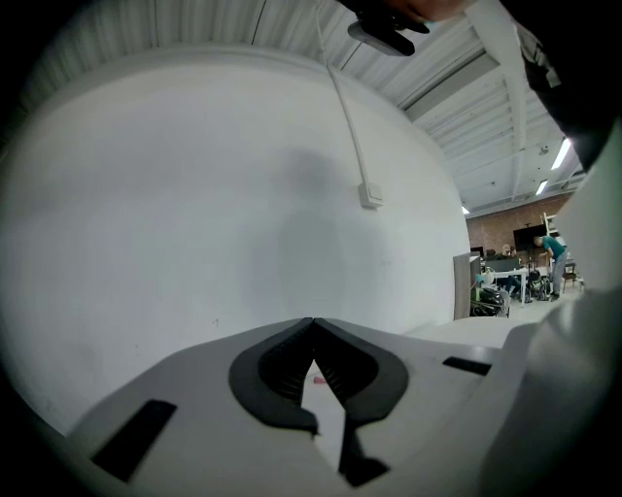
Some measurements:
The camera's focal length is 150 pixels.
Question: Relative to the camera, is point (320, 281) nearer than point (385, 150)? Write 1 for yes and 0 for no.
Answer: 1

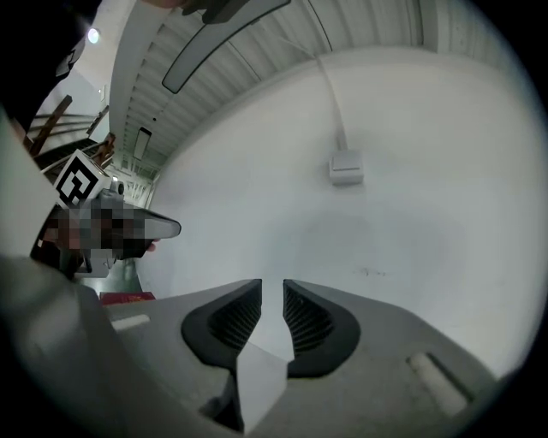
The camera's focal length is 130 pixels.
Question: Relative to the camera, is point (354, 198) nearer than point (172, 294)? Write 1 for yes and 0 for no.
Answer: 1

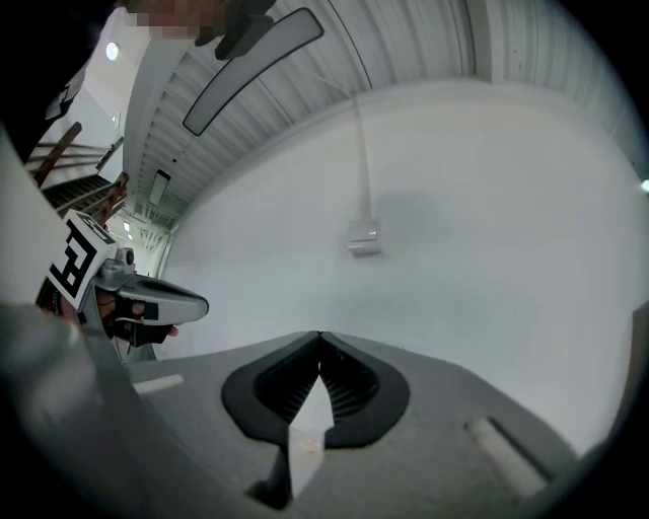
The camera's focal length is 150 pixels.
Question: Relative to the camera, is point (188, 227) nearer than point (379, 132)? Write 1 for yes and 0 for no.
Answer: 0

